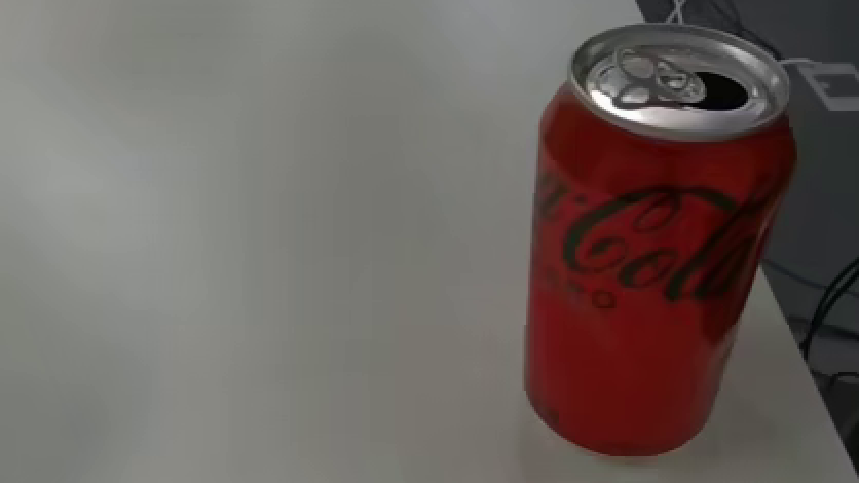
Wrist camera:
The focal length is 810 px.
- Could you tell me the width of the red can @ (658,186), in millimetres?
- 62mm.
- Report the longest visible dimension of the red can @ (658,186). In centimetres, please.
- 12.7cm.
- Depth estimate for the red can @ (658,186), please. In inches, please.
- 7.4in.
